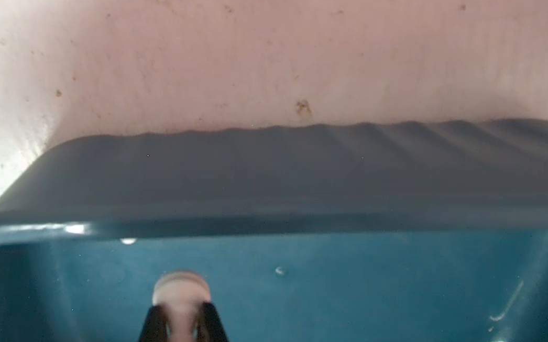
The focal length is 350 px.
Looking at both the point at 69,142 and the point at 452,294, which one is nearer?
the point at 69,142

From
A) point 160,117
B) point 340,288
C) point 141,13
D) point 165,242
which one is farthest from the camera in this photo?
point 340,288

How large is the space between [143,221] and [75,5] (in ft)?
0.257

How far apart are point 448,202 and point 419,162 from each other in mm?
25

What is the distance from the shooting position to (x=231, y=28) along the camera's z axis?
0.380 ft

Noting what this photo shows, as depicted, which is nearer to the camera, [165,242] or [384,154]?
[384,154]

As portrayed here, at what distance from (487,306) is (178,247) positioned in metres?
0.145

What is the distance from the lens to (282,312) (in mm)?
188

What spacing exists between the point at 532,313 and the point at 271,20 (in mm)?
171

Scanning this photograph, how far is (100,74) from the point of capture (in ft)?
0.372

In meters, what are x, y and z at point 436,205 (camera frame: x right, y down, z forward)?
(0.030, 0.005, 0.081)

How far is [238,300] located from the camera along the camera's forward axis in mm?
179

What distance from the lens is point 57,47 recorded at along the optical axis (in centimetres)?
10.5

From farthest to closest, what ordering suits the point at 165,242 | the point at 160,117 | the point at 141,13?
1. the point at 165,242
2. the point at 160,117
3. the point at 141,13

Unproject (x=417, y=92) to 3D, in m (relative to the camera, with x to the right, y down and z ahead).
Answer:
(0.049, -0.027, 0.142)

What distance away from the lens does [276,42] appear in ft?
0.400

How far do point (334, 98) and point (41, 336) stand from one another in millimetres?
160

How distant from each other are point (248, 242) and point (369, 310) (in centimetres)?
7.2

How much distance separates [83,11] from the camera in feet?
0.333

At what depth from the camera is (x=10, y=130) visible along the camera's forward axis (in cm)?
11.6

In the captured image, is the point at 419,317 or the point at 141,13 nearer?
the point at 141,13

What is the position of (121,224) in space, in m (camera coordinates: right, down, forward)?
(-0.031, 0.011, 0.068)

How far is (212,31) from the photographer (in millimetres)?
115
